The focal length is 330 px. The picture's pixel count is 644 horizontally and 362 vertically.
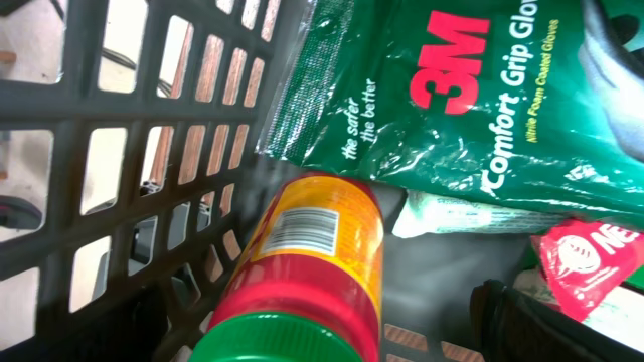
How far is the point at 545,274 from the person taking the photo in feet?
0.425

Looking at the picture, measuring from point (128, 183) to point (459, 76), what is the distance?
0.148m

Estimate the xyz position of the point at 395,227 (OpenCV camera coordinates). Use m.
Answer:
(0.042, 0.027, 0.188)

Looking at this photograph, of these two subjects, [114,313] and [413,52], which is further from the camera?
[413,52]

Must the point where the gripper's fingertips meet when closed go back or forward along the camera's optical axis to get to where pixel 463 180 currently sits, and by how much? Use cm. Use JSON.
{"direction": "forward", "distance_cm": 5.5}

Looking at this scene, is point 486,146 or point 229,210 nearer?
point 486,146

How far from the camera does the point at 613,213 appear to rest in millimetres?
136

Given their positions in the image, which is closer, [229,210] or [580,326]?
[580,326]

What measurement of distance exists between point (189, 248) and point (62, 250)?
7.0cm

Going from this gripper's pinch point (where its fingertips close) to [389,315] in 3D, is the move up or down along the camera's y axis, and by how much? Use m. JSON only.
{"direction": "down", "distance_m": 0.052}

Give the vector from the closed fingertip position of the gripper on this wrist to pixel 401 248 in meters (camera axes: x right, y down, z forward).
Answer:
(0.051, 0.009, 0.112)

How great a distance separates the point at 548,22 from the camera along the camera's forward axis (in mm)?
160

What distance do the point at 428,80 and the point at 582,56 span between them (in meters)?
0.075

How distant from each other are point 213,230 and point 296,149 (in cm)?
6.2

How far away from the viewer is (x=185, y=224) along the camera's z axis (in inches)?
5.84

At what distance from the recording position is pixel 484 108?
15.2 centimetres

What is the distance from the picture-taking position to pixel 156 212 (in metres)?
0.124

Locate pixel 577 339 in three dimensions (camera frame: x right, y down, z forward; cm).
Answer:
(4.8, 3.0, 6.1)

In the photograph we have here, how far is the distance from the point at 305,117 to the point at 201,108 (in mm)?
58

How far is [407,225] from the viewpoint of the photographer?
0.605 feet

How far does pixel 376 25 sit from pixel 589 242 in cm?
13.8

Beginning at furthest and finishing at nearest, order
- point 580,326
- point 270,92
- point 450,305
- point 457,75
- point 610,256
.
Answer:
1. point 450,305
2. point 270,92
3. point 457,75
4. point 610,256
5. point 580,326

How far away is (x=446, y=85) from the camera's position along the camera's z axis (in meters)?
0.157

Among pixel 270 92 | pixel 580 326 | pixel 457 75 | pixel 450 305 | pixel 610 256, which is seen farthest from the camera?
pixel 450 305

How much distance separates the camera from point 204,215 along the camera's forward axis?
167 mm

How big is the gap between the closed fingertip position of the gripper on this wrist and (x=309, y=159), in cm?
8.7

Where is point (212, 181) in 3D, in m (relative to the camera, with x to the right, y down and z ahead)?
(-0.055, 0.000, 0.163)
